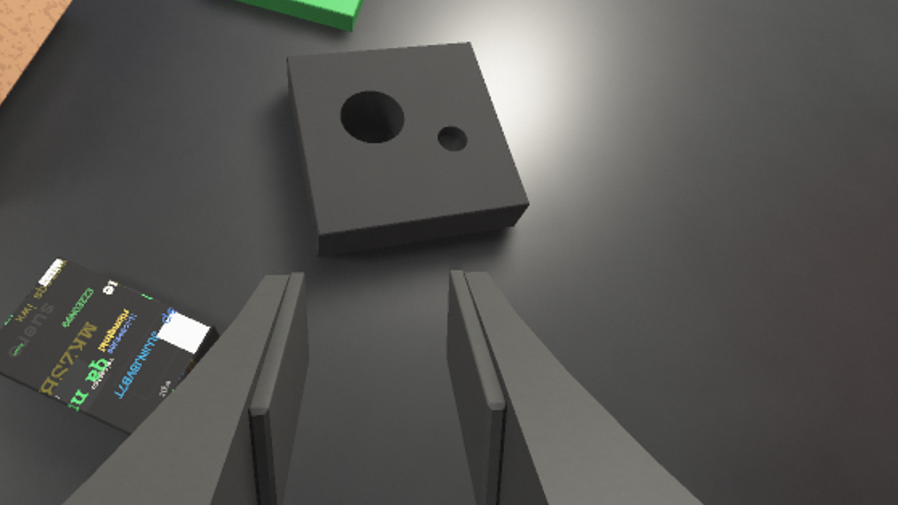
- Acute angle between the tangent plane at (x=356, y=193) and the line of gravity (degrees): 90 degrees
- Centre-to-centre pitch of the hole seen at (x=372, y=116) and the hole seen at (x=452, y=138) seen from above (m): 0.034 m
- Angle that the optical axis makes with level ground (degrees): 64 degrees
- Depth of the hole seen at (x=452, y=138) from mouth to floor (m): 0.007 m
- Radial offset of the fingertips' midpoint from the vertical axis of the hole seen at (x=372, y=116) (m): 0.115 m
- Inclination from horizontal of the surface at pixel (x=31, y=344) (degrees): 0 degrees
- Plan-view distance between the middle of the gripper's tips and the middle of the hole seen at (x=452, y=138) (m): 0.114 m
